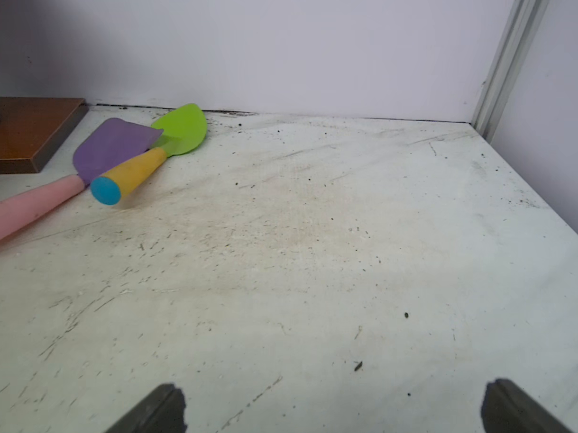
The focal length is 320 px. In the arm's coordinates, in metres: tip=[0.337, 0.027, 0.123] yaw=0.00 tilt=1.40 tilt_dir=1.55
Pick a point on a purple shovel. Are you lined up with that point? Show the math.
Purple shovel: pixel (117, 145)
Spot straight below the gripper: below the picture
Offset right in the picture ≈ -0.238 m
Offset up in the picture ≈ 0.289 m
Picture right, in the arm's axes = (cos(yaw), sin(yaw)) = (cos(0.00), sin(0.00)) = (1.000, 0.000)
Picture up, in the arm's axes = (-sin(yaw), cos(yaw)) = (0.000, 1.000)
Move = offset right × picture right + offset up × picture up = -0.238 × (1.000, 0.000) + 0.289 × (0.000, 1.000) = (-0.238, 0.289) m
New position = tip + move = (0.337, 0.027) + (-0.238, 0.289) = (0.099, 0.316) m
Length of the move = √((-0.238)² + 0.289²) = 0.374 m
Lined up (within 0.02 m)? 0.374 ≥ 0.02, so no
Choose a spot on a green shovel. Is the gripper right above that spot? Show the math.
Green shovel: pixel (182, 128)
Spot straight below the gripper: below the picture
Offset right in the picture ≈ -0.191 m
Offset up in the picture ≈ 0.355 m
Picture right, in the arm's axes = (cos(yaw), sin(yaw)) = (cos(0.00), sin(0.00)) = (1.000, 0.000)
Picture up, in the arm's axes = (-sin(yaw), cos(yaw)) = (0.000, 1.000)
Move = offset right × picture right + offset up × picture up = -0.191 × (1.000, 0.000) + 0.355 × (0.000, 1.000) = (-0.191, 0.355) m
New position = tip + move = (0.337, 0.027) + (-0.191, 0.355) = (0.146, 0.382) m
Length of the move = √((-0.191)² + 0.355²) = 0.403 m
Lined up (within 0.02 m)? 0.403 ≥ 0.02, so no
